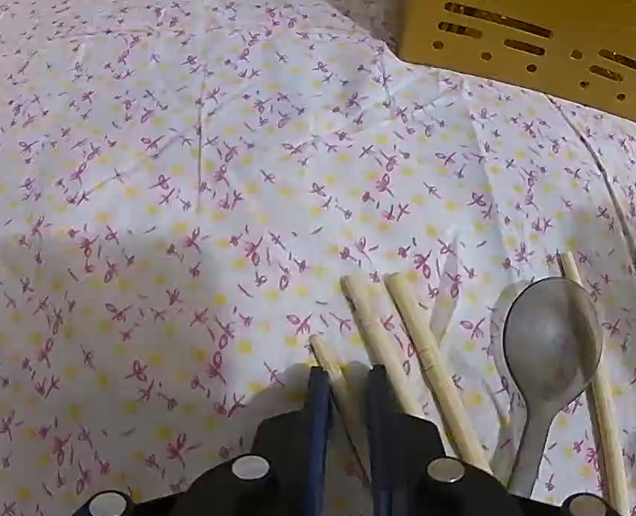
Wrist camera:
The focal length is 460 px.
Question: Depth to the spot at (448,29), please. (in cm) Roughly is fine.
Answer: About 18 centimeters.

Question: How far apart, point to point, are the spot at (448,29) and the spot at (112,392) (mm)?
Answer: About 188 millimeters apart.

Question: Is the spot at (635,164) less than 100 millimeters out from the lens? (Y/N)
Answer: N

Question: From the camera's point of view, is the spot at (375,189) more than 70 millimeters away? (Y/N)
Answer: Y

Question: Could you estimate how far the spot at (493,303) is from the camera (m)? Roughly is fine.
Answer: The camera is 0.14 meters from the spot at (493,303).

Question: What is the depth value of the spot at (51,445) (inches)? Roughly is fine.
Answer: 4 inches, roughly.

